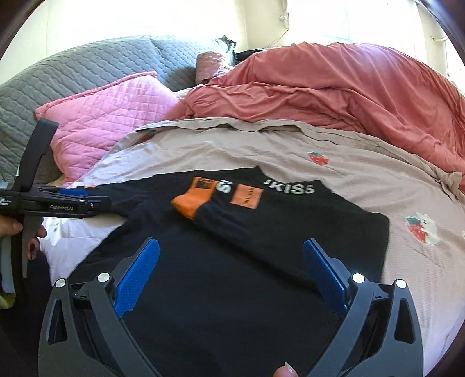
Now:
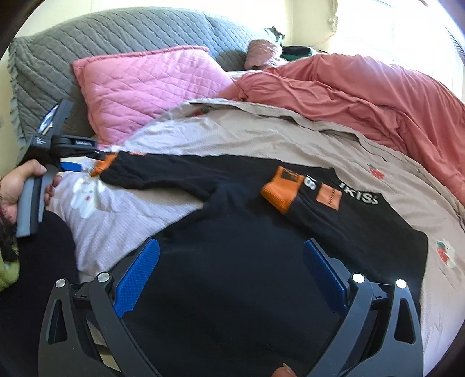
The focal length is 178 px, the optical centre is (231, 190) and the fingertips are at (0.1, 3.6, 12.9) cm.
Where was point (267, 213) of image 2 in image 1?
[178, 223]
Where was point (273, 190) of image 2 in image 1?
[181, 201]
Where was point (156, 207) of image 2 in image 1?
[98, 229]
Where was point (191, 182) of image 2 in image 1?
[119, 205]
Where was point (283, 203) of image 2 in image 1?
[190, 211]
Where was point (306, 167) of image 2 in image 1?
[228, 171]
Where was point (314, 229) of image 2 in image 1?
[217, 232]
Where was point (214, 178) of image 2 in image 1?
[138, 198]
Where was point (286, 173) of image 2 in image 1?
[201, 182]
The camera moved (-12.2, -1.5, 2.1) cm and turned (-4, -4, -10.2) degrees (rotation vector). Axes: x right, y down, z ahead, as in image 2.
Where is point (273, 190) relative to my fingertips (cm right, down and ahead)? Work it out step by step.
Match in image 1: (181, 201)
Lens distortion: small
Corrected for the turn = (181, 201) rotated by (4, 4, 10.2) degrees = (194, 181)
Disparity in x = 194 - 273 = -79 px
Pixels from centre = 194 - 231 = -37 px
Depth = (focal length · move right - pixels from centre · move ahead) / disparity = (178 · (-12.2) - (-37) · 2.1) / (-79) = (-2171.6 - (-77.7)) / (-79) = -2093.9 / (-79) = 26.5 cm
Right of the camera ≈ 6.5 cm
Down from the camera ≈ 0.0 cm
From the fingertips = (right, down, depth) - fingertips = (6.5, 0.0, 26.5) - (0.1, 3.6, 12.9) = (6.4, -3.6, 13.6) cm
Is that point where the fingertips would close? no
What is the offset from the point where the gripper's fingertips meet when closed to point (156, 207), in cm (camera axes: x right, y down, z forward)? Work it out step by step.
Match in image 1: (98, 229)
Lens distortion: too large to triangulate
Estimated depth ≈ 25.8 cm
Right of the camera ≈ -11.5 cm
Down from the camera ≈ 2.6 cm
From the fingertips = (right, down, depth) - fingertips = (-11.5, 2.6, 25.8) - (0.1, 3.6, 12.9) = (-11.6, -1.0, 12.9) cm
Is that point where the fingertips would close? no
